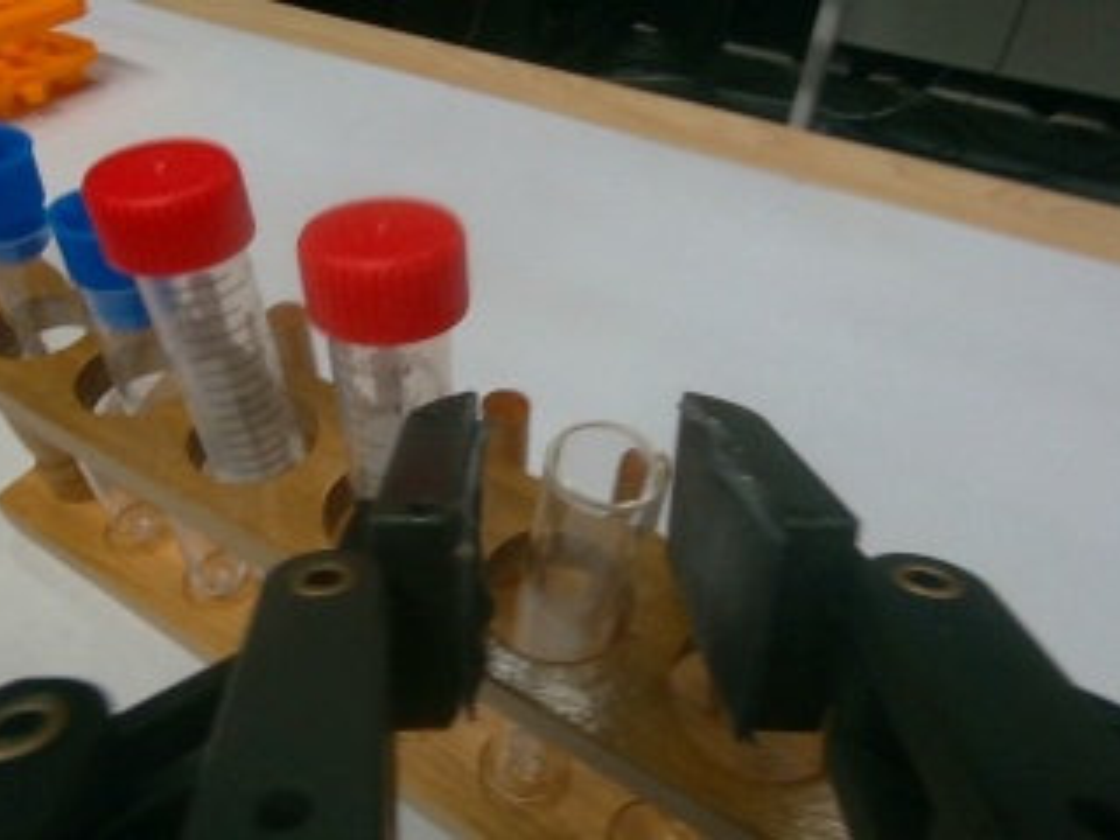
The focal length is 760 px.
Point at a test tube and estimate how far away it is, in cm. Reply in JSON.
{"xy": [166, 187], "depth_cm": 9.8}
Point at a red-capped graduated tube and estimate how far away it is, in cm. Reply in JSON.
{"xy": [383, 250], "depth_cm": 8.9}
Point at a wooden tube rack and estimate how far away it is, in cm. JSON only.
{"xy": [645, 736], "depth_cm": 8.2}
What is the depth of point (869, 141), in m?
1.697
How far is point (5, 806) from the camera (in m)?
0.048
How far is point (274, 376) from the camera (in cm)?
12.4
